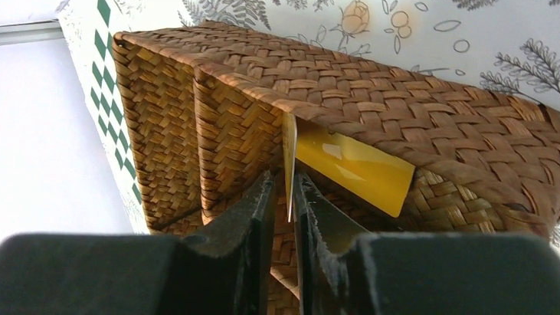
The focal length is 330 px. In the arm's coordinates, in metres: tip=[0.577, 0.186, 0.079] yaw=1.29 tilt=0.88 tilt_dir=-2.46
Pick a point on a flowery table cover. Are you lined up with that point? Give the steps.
Flowery table cover: pixel (484, 16)
Going straight down, the gripper lands at: (340, 145)
Error right in the image ≈ 0.049 m
Error up in the image ≈ 0.065 m
Image right, in the arm's axes = (cos(yaw), sin(yaw)) = (cos(1.29), sin(1.29)) = (0.277, 0.961)
Image up, in the arm's axes = (-sin(yaw), cos(yaw)) = (-0.961, 0.277)
Move = error right · image right + error up · image up = 0.049 · (0.277, 0.961) + 0.065 · (-0.961, 0.277) = (-0.049, 0.065) m
Target = tip + move = (0.577, 0.186) + (-0.049, 0.065) = (0.528, 0.251) m
Length of the move = √((-0.049)² + 0.065²) = 0.081 m
Lined up (within 0.02 m)? 0.081 ≥ 0.02, so no
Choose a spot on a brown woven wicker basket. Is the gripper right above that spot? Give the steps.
Brown woven wicker basket: pixel (486, 161)
Going straight down, the gripper lands at: (340, 145)
Error right in the image ≈ 0.073 m
Error up in the image ≈ 0.028 m (as if seen from straight overhead; perspective puts the point's pixel below the landing spot)
Image right, in the arm's axes = (cos(yaw), sin(yaw)) = (cos(1.29), sin(1.29)) = (0.277, 0.961)
Image up, in the arm's axes = (-sin(yaw), cos(yaw)) = (-0.961, 0.277)
Move = error right · image right + error up · image up = 0.073 · (0.277, 0.961) + 0.028 · (-0.961, 0.277) = (-0.007, 0.078) m
Target = tip + move = (0.577, 0.186) + (-0.007, 0.078) = (0.570, 0.264) m
Length of the move = √((-0.007)² + 0.078²) = 0.078 m
Lined up (within 0.02 m)? 0.078 ≥ 0.02, so no
